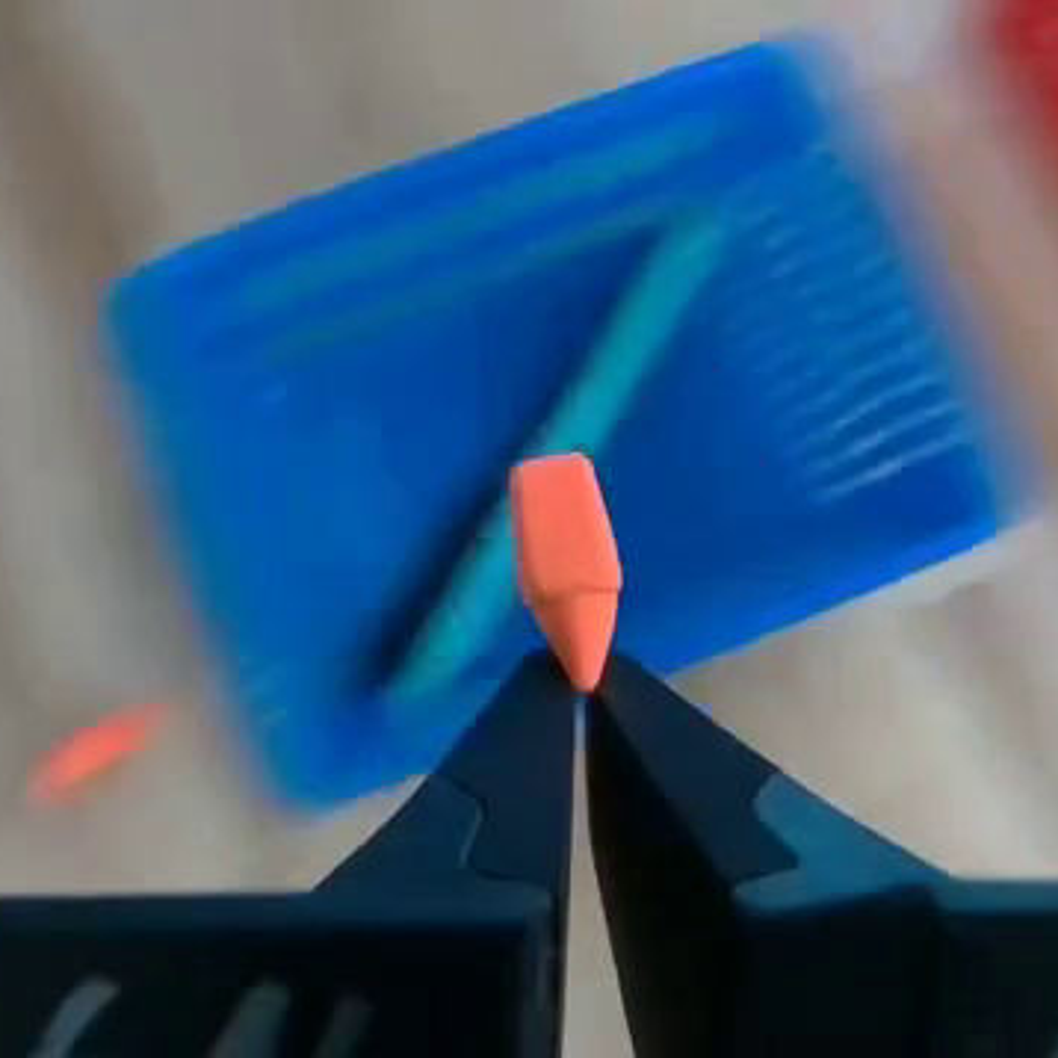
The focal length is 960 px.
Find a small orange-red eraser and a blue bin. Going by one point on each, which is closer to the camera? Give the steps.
Small orange-red eraser: pixel (562, 562), depth ≈ 10.2 cm
Blue bin: pixel (548, 409), depth ≈ 23.8 cm
Compare the depths: 10.2 < 23.8
Closer: small orange-red eraser
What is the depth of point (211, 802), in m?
0.231
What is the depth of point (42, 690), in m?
0.233
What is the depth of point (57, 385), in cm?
24.4
